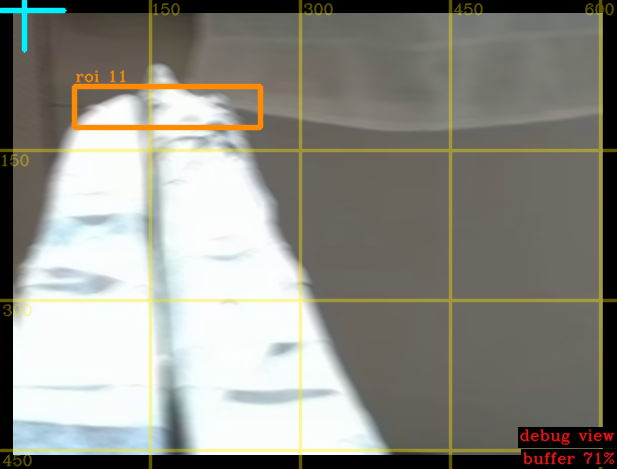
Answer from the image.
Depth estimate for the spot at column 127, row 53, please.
~45cm.
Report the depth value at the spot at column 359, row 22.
~44cm.
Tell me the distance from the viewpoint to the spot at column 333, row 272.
~55cm.
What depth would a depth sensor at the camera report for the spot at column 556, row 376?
~65cm.
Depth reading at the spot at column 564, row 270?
~56cm.
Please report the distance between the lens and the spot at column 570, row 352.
~63cm.
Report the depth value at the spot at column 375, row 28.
~44cm.
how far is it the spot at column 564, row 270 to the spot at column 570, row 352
~9cm.
